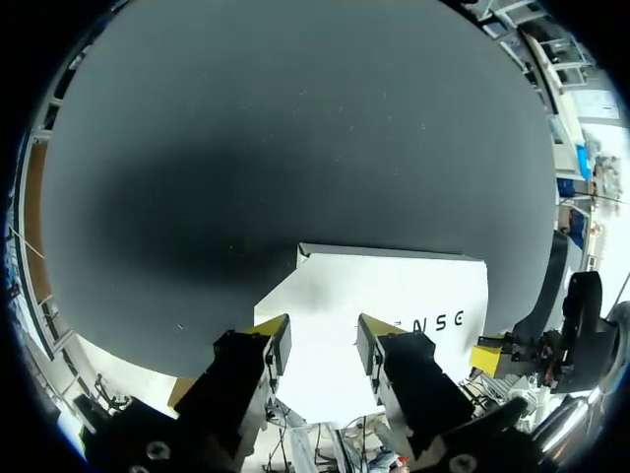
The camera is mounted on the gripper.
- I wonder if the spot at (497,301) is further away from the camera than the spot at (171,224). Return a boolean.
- True
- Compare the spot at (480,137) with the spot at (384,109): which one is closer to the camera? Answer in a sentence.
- I'd say the spot at (384,109).
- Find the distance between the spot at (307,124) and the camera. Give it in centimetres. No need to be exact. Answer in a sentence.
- I'd say 16 centimeters.
